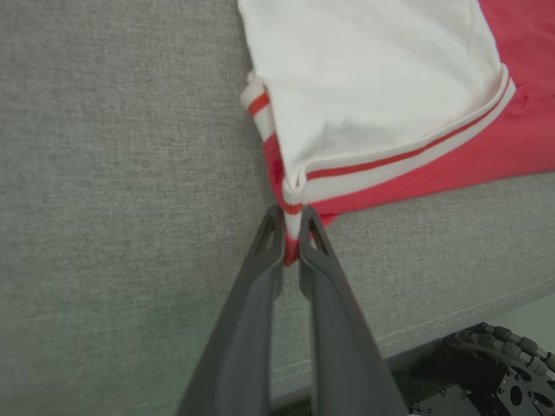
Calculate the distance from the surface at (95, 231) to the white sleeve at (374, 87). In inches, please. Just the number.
5.0
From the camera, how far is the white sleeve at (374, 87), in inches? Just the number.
5.0
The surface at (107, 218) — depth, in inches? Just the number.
3.7
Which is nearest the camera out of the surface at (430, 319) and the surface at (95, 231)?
surface at (95, 231)
